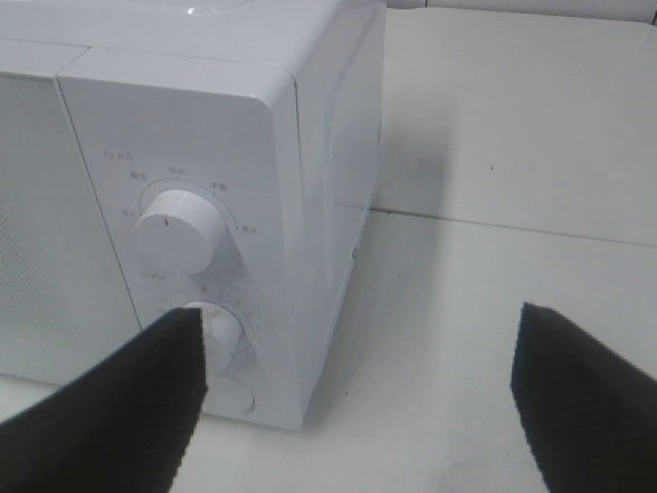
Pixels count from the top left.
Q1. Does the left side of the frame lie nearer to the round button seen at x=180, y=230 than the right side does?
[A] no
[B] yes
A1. B

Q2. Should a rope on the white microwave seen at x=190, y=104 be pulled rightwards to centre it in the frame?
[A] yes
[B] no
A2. A

